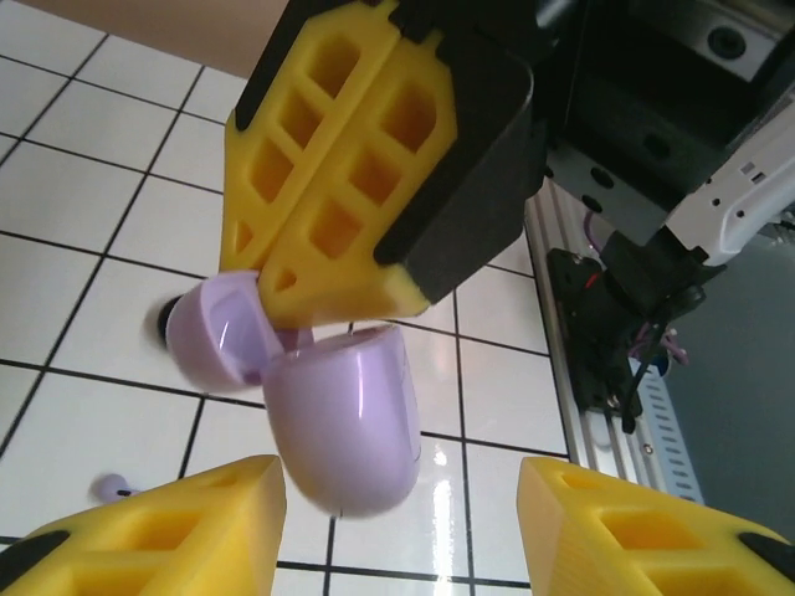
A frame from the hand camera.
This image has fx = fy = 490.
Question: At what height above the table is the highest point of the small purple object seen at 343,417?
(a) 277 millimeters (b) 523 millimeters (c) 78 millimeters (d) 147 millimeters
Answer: a

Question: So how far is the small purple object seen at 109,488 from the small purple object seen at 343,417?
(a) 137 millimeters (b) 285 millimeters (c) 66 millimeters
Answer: b

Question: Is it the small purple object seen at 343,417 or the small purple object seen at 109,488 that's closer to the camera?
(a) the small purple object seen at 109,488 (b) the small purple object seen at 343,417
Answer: b

